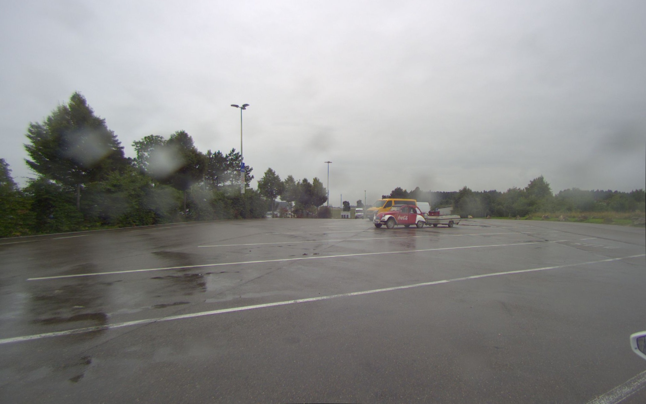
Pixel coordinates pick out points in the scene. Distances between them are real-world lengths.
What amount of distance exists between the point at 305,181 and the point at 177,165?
27.4 metres

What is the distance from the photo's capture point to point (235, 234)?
554 inches

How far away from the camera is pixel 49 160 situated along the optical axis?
1530 cm

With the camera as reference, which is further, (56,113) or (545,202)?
(545,202)

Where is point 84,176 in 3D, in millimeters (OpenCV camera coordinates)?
(-11972, -1318, 16473)

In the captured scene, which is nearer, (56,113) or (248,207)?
(56,113)

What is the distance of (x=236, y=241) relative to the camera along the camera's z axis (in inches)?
468

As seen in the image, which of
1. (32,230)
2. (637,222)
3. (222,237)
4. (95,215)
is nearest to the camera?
(222,237)

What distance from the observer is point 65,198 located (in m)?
15.6

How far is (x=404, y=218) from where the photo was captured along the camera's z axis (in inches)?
841

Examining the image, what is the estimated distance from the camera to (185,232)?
14922 mm

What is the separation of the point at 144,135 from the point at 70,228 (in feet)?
155

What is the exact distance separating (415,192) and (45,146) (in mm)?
52077

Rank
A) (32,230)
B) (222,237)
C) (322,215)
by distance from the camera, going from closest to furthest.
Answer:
(222,237) < (32,230) < (322,215)

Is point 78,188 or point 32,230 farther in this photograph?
point 78,188

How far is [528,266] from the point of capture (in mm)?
8183

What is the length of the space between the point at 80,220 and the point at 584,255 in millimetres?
21048

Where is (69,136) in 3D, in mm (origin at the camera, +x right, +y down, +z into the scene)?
(-12044, -3065, 15603)

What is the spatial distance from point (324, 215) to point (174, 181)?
123ft

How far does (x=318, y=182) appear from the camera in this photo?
54.8m

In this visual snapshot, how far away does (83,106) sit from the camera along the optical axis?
16280 mm

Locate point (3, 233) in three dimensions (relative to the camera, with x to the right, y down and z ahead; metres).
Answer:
(-12.75, 1.10, 13.11)

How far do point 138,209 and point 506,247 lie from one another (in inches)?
748
